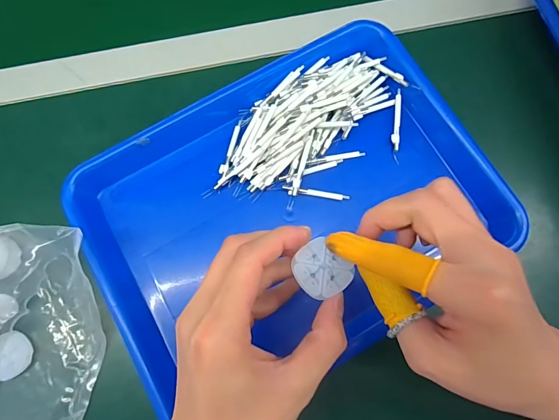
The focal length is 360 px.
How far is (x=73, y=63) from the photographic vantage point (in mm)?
357

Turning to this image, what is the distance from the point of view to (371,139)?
32.5 centimetres

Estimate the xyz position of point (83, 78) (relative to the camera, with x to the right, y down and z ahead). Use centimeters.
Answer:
(-19.4, -13.0, 35.4)

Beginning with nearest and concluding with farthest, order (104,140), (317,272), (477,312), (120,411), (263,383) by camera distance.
(477,312)
(263,383)
(317,272)
(120,411)
(104,140)

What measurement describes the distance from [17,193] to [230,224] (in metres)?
0.206

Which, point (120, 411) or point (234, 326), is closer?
point (234, 326)

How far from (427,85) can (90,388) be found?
1.262ft

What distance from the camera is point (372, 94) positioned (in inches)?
13.07

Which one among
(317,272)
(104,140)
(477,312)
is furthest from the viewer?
(104,140)

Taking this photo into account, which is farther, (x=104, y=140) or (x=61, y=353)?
(x=104, y=140)

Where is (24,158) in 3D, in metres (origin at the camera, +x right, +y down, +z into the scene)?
(-0.248, -0.050, 0.348)

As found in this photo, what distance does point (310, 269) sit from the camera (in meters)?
0.215

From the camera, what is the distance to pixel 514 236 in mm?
288

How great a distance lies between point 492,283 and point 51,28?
832 millimetres

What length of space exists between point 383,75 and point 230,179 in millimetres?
173

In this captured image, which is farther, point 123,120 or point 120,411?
point 123,120

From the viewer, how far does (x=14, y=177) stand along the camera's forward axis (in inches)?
13.51

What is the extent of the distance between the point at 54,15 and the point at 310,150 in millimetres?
656

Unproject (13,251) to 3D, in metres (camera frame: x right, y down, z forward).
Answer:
(-0.226, 0.035, 0.304)

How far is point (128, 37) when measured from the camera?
32.62 inches

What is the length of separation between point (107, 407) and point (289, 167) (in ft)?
0.825

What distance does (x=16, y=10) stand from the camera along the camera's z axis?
62.0cm

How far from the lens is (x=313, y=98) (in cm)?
31.7
